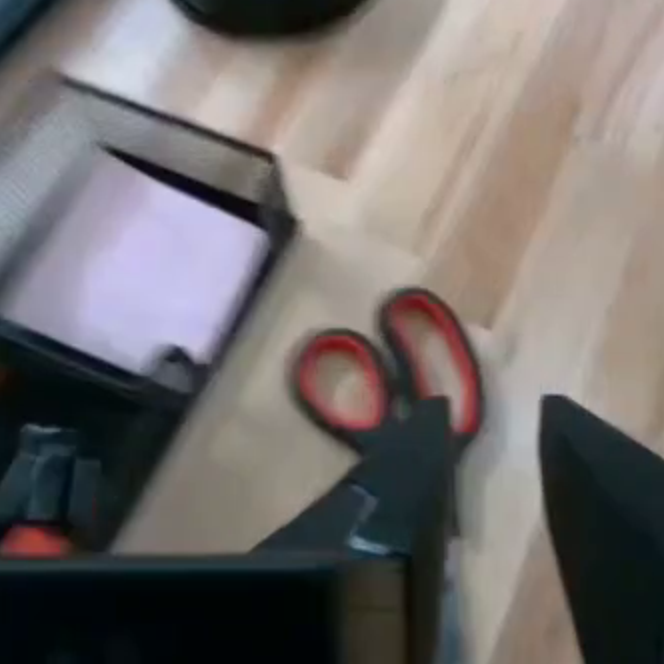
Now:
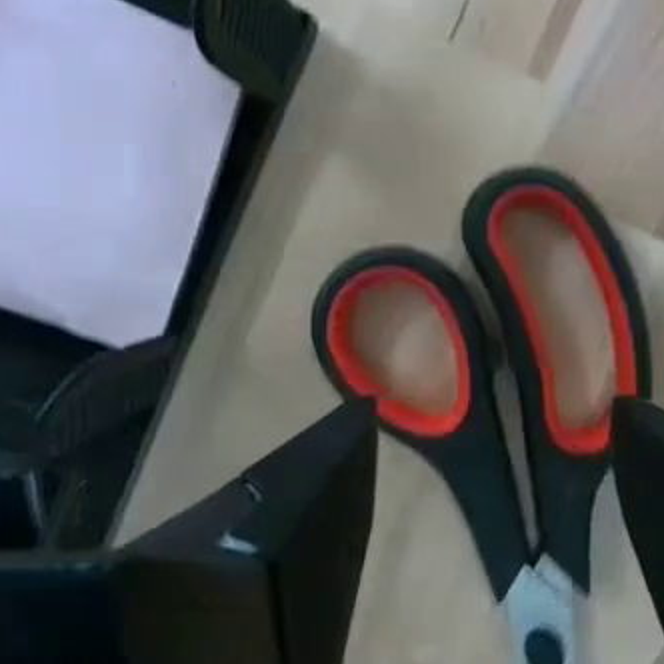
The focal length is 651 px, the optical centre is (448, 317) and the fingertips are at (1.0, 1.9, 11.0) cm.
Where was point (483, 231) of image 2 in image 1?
[389, 318]
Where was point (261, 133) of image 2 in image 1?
[269, 270]
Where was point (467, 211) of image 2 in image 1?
[380, 308]
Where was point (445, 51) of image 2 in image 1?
[368, 243]
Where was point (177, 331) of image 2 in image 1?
[217, 363]
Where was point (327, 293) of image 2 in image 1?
[300, 349]
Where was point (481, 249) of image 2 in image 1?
[388, 327]
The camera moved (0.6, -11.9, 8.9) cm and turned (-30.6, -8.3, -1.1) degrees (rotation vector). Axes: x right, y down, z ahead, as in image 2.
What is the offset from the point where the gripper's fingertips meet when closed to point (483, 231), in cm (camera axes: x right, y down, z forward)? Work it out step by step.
Match in image 1: (389, 318)
Lens distortion: small
With the camera's turn undone = (389, 318) rotated by (30.6, 8.3, 1.1) degrees = (488, -67)
Parallax in y = -67 - 231 = -298 px
Pixels from centre = -67 - 317 = -384 px
Depth = (focal length * move down - pixels from centre * move ahead) / parallax = (651 * (-11.9) - (-384) * 8.9) / (-298) = (-7746.9 - (-3417.6)) / (-298) = -4329.3 / (-298) = 14.5 cm
Right of the camera = (x - centre x) * depth / focal length = (483 - 448) * 14.5 / 651 = 0.8 cm
Down from the camera = (y - centre y) * depth / focal length = (231 - 317) * 14.5 / 651 = -1.9 cm
From the fingertips = (right, down, depth) - fingertips = (0.8, -1.9, 14.5) - (1.0, 1.9, 11.0) = (-0.2, -3.8, 3.5) cm
Between the fingers? no
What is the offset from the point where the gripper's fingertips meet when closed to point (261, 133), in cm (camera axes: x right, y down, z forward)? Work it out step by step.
Match in image 1: (269, 270)
Lens distortion: small
With the camera's turn undone = (269, 270) rotated by (30.6, 8.3, 1.1) degrees = (348, -130)
Parallax in y = -130 - 133 = -263 px
Pixels from centre = -130 - 317 = -447 px
Depth = (focal length * move down - pixels from centre * move ahead) / parallax = (651 * (-11.9) - (-447) * 8.9) / (-263) = (-7746.9 - (-3978.3)) / (-263) = -3768.6 / (-263) = 14.3 cm
Right of the camera = (x - centre x) * depth / focal length = (261 - 448) * 14.3 / 651 = -4.1 cm
Down from the camera = (y - centre y) * depth / focal length = (133 - 317) * 14.3 / 651 = -4.0 cm
From the fingertips = (right, down, depth) - fingertips = (-4.1, -4.0, 14.3) - (1.0, 1.9, 11.0) = (-5.1, -5.9, 3.3) cm
Between the fingers? no
